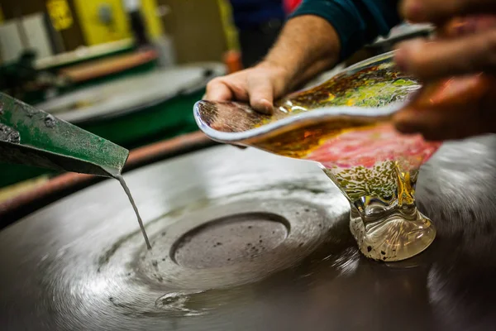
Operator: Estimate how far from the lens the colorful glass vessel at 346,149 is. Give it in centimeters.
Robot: 85.3 cm.
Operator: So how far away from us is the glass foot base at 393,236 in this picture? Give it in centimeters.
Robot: 89.2 cm.
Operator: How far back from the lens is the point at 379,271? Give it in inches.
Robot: 34.9 in.
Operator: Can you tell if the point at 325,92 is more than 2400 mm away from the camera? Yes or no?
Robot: No.
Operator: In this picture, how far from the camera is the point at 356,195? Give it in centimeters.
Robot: 93.3 cm.
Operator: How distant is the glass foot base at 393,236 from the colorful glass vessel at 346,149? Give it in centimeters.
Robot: 12.1 cm.
